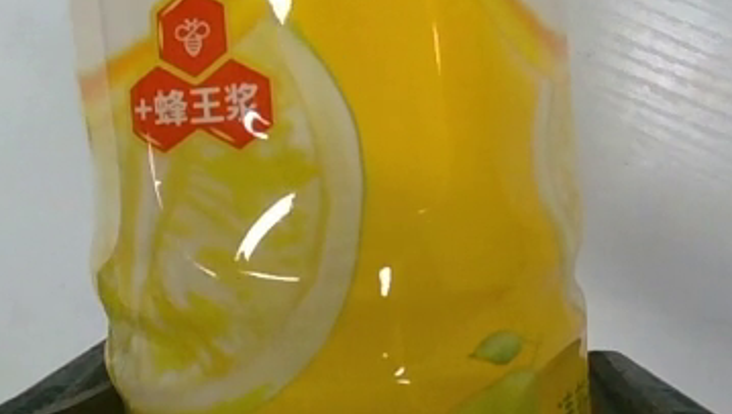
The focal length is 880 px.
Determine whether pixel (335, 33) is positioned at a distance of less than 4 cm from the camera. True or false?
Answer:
False.
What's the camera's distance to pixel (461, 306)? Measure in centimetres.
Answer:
8.9 cm.
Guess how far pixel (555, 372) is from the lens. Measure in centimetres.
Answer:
9.8 cm.
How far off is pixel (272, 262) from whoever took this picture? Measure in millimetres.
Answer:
87 mm.
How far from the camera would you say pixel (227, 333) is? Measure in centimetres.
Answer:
8.8 cm.
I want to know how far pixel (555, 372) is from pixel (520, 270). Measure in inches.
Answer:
0.5 in.
